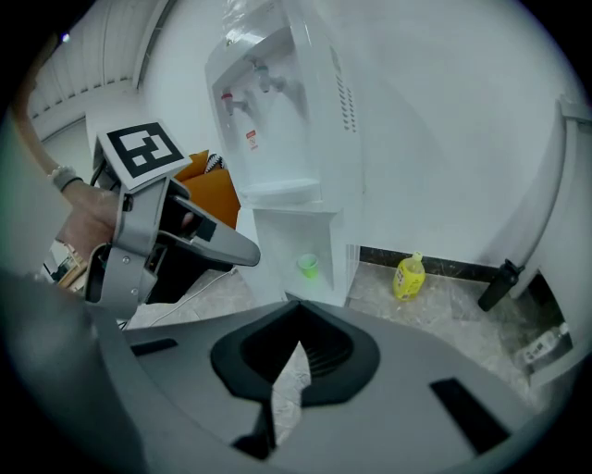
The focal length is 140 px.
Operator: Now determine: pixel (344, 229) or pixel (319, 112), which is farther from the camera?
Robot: Pixel (344, 229).
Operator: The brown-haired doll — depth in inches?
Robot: No brown-haired doll in view, so I can't say.
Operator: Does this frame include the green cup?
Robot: Yes.
